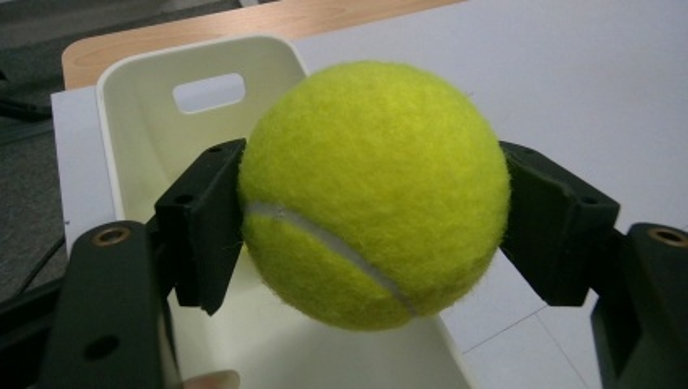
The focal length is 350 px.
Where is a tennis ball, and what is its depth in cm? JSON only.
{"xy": [374, 175], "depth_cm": 7.2}
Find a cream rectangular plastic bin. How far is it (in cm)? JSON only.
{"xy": [284, 352], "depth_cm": 19.6}
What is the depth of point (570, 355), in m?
0.208
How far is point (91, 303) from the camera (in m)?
0.056
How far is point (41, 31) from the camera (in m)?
1.373
